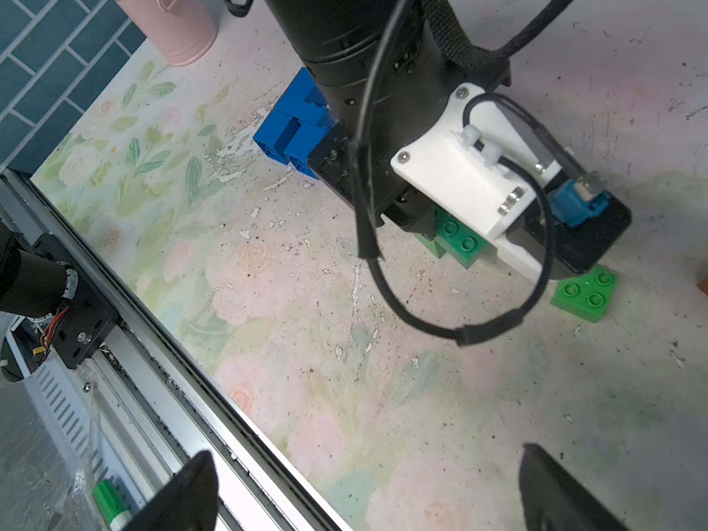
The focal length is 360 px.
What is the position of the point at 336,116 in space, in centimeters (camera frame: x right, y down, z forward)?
(-0.8, -6.7, 17.3)

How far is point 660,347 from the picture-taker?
0.780ft

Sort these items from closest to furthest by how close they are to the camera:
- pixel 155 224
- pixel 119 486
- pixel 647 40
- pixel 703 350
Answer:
pixel 703 350
pixel 647 40
pixel 119 486
pixel 155 224

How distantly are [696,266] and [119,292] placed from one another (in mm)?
544

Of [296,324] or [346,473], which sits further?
[296,324]

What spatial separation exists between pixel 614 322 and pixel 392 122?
21.0 centimetres

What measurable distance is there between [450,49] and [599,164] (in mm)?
211

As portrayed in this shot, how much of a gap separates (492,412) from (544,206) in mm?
173

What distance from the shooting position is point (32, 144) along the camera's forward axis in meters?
0.591

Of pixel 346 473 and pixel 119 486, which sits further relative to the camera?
pixel 119 486

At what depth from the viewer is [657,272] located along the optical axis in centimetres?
25.1

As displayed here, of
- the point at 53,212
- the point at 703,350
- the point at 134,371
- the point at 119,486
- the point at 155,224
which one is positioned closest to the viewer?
the point at 703,350

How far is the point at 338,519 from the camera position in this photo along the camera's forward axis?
272 mm

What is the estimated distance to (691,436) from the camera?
219 millimetres

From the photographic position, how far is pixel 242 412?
1.061ft

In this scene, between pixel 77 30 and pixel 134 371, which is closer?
pixel 134 371

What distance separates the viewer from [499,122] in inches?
6.06

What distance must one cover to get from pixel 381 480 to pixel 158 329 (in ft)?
0.903

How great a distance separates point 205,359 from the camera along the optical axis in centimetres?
35.4

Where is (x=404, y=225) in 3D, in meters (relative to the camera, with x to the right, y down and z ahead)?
(0.029, -0.021, 0.208)

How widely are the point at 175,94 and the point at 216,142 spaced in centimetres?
13.3

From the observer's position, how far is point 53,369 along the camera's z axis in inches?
16.23

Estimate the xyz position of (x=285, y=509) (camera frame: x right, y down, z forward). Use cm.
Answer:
(-5.3, 17.8, 28.6)
